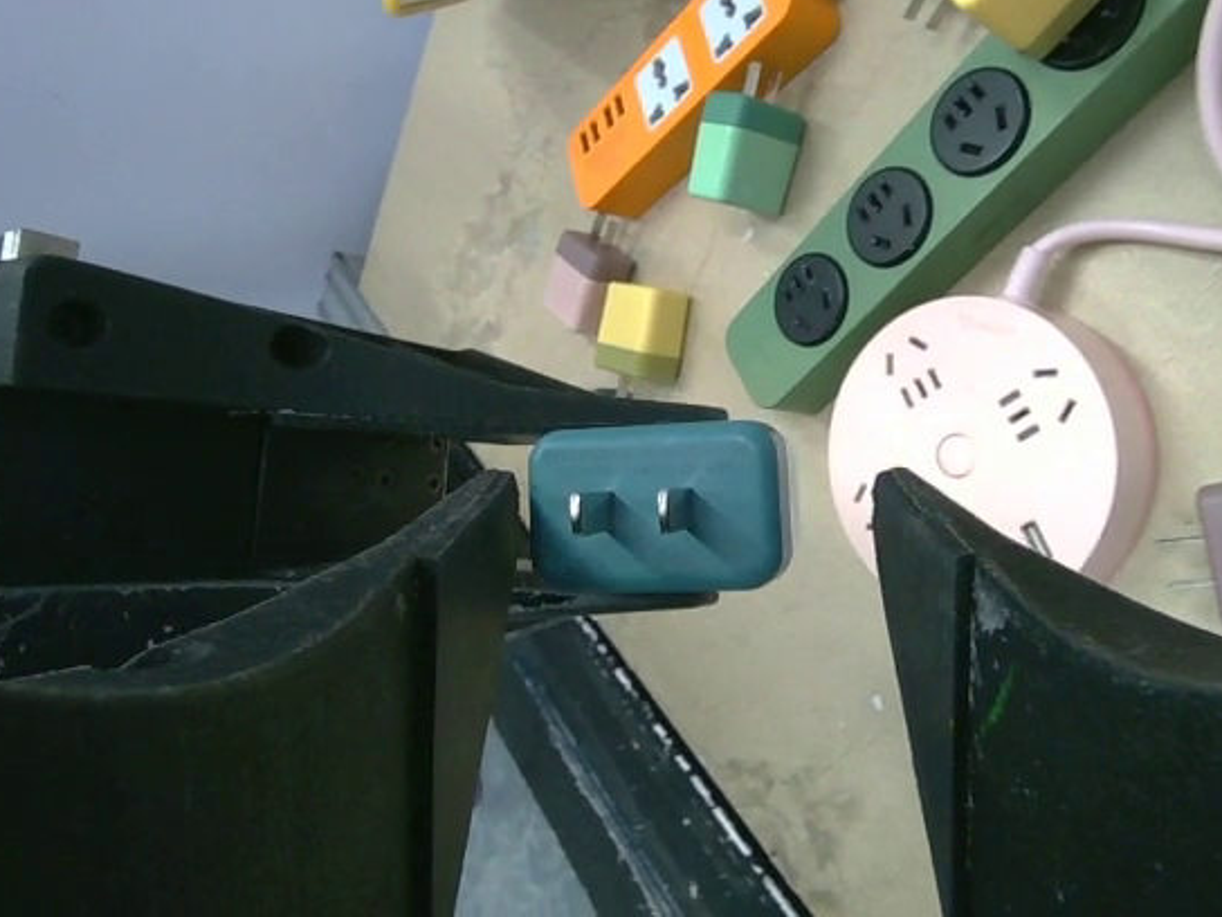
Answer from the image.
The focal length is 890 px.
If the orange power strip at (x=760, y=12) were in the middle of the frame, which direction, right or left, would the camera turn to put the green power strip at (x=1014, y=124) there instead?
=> right
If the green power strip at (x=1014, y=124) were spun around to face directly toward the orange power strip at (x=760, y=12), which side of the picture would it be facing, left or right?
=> left
